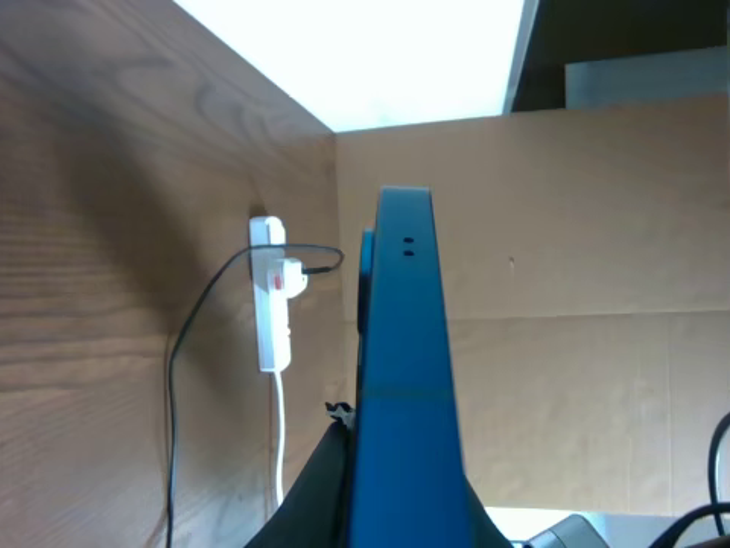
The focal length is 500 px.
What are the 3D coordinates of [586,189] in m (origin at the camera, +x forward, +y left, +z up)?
(0.913, -0.420, 0.160)

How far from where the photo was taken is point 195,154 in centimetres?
53.5

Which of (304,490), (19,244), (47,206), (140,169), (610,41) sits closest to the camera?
(304,490)

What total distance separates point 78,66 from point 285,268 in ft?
1.016

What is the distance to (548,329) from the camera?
37.66 inches

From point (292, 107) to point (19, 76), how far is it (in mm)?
528

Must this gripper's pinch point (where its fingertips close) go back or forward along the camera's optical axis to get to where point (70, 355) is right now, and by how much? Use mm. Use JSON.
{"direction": "forward", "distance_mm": 268}

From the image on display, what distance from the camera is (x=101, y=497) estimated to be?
384 millimetres

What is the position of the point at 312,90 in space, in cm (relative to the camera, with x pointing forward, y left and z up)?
(79.8, 8.3, 29.5)

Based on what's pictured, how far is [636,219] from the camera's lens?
89.5cm

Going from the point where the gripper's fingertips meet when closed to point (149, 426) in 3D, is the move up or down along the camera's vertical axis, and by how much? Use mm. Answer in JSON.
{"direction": "down", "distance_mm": 101}

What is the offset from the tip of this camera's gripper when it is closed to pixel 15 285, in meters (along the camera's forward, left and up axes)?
(0.228, 0.225, 0.027)

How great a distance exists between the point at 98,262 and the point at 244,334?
25.5cm

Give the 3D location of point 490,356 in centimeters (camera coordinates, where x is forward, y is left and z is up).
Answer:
(99.3, -25.6, -16.8)

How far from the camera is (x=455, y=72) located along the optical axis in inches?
29.36

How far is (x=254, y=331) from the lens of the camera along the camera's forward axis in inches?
25.83

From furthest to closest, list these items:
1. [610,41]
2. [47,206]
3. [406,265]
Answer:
[610,41] → [47,206] → [406,265]

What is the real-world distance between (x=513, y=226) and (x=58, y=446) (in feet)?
2.678

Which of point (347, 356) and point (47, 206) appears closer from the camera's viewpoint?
point (47, 206)

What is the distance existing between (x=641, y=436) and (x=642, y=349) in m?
0.170

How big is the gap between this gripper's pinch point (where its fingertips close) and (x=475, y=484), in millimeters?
1042

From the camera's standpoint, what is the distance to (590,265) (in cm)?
92.4

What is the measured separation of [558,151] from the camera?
3.022ft

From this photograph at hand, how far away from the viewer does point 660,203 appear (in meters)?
0.882

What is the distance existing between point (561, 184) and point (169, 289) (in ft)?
2.429

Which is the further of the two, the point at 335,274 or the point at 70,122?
the point at 335,274
